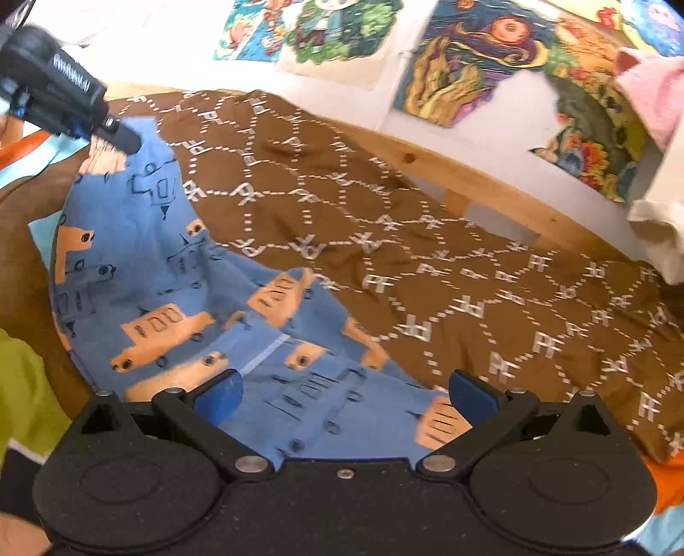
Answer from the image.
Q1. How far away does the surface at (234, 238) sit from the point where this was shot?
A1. 340 millimetres.

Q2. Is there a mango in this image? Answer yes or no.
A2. No.

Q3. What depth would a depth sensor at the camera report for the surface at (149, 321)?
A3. 214 millimetres.

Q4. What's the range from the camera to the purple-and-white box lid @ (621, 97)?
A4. There isn't a purple-and-white box lid in this view.

